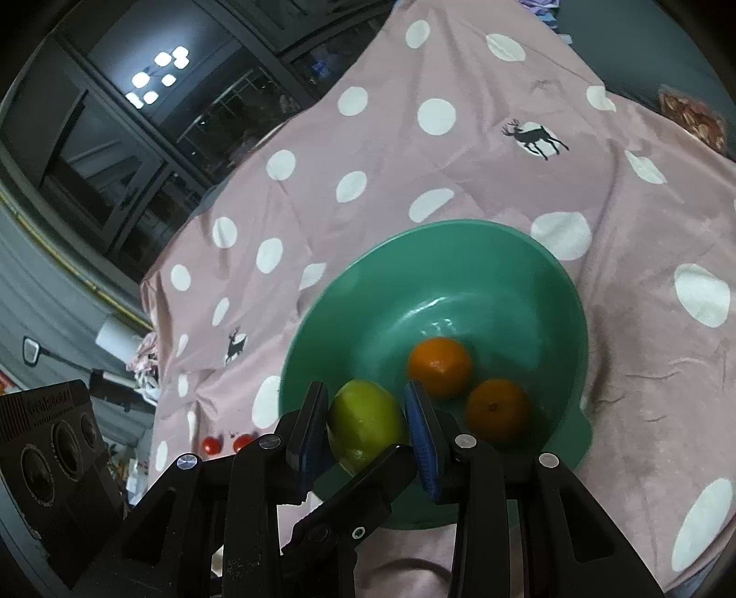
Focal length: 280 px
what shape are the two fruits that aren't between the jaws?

They are both roughly round, like balls.

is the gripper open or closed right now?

partly open, jaws around a fruit

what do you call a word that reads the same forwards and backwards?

It's called a palindrome.

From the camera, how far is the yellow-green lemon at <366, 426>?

0.104 m

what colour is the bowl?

The bowl is green.

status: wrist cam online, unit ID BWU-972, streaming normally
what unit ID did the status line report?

BWU-972

